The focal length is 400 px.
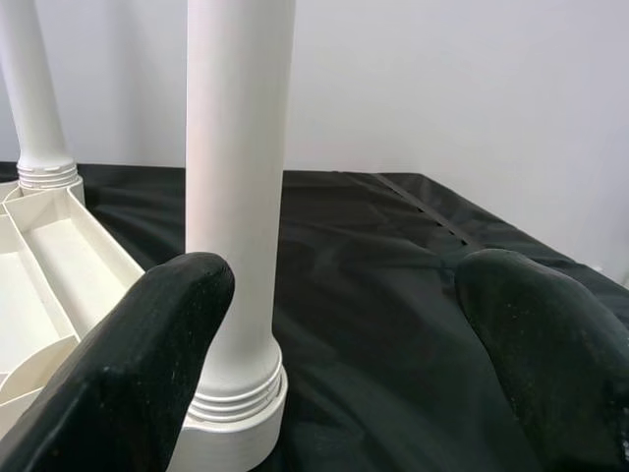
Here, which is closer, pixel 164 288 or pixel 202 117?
pixel 164 288

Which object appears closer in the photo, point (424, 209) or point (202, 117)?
point (202, 117)

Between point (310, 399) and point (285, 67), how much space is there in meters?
0.184

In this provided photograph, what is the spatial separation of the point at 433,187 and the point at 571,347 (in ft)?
2.139

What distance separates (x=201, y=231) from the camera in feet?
0.494

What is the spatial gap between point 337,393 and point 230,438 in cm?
8.7

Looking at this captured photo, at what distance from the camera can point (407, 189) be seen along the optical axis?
2.244 ft

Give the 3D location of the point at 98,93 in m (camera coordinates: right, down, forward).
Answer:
(-0.281, -0.175, 0.513)

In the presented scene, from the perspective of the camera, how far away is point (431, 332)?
1.042 feet

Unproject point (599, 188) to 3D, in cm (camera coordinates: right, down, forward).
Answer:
(56.6, -8.1, 79.1)

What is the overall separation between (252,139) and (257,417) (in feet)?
0.401

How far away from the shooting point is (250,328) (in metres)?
0.165

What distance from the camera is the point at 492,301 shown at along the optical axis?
0.279 feet

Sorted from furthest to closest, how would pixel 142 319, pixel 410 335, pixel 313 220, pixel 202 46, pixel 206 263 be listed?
pixel 313 220 > pixel 410 335 > pixel 202 46 > pixel 206 263 > pixel 142 319

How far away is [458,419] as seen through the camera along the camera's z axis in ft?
0.767

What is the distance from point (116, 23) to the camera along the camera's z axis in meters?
0.489

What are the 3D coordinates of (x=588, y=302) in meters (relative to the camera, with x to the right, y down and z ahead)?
(0.047, 0.013, 0.068)

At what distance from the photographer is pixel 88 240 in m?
0.363

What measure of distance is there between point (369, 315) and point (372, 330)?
0.071ft

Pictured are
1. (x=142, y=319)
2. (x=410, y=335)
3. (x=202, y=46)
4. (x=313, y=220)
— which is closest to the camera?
(x=142, y=319)

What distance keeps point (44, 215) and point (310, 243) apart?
265 mm

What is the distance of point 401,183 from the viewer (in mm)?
679

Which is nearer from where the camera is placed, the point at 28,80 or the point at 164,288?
the point at 164,288
